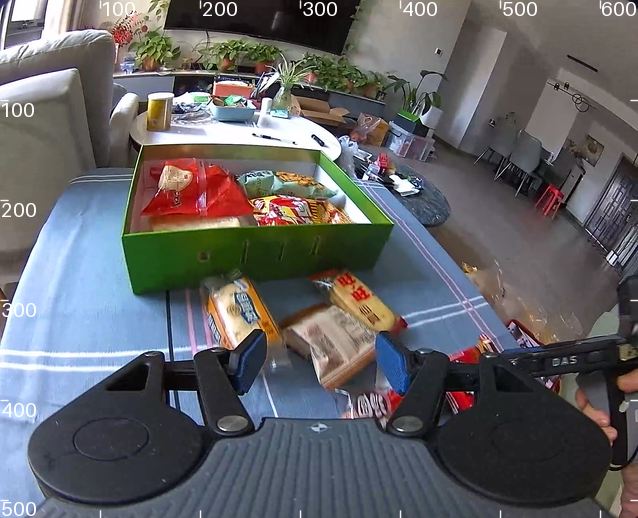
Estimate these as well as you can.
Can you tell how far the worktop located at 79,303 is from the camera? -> About 21.2 centimetres
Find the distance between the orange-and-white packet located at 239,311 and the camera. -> About 22.5 centimetres
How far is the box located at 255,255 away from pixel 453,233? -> About 190.2 centimetres
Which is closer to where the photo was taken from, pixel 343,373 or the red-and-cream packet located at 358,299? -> Pixel 343,373
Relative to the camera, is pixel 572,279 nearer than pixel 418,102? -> Yep
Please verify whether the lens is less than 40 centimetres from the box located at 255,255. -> Yep
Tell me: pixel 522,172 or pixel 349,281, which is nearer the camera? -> Pixel 349,281
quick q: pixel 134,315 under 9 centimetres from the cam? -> Nope
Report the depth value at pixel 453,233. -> About 188.8 centimetres
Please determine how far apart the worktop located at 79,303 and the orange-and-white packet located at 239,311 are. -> About 16.2 centimetres
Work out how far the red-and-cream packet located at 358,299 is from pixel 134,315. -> About 21.3 centimetres
